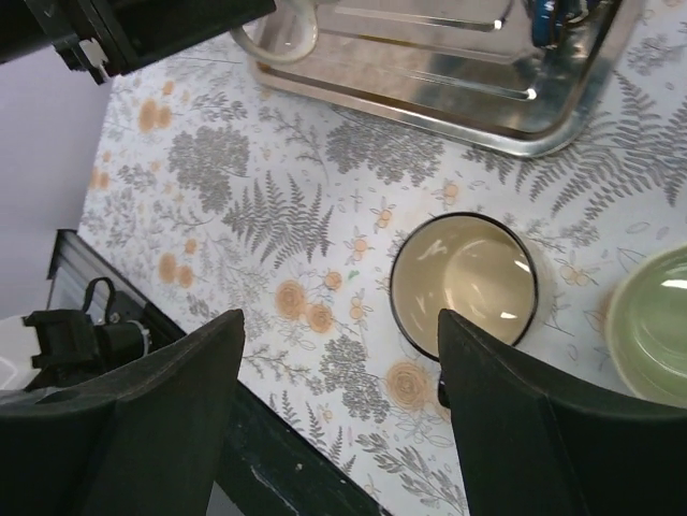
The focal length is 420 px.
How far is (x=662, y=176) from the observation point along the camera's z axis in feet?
0.853

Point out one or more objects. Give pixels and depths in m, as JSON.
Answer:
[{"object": "cream mug", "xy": [464, 282], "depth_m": 0.324}]

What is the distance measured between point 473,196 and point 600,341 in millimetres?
134

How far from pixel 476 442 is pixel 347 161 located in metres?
0.323

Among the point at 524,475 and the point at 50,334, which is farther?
the point at 50,334

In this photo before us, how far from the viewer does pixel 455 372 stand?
12.3 centimetres

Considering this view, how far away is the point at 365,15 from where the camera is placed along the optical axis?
1.271 ft

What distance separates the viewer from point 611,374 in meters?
0.273

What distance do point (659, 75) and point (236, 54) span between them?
1.354 ft

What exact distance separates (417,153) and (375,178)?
0.044m

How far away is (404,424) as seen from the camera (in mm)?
355

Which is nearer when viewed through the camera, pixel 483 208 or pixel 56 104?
pixel 483 208

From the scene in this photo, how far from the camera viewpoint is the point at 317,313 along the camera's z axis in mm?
410

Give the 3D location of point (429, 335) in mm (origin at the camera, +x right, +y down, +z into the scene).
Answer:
(54, 46, 267)

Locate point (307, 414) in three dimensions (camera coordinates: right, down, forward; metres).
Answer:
(-0.036, 0.148, 0.412)

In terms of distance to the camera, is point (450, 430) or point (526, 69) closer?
point (526, 69)

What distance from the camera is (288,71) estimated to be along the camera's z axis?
1.432ft

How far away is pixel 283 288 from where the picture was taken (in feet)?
1.427
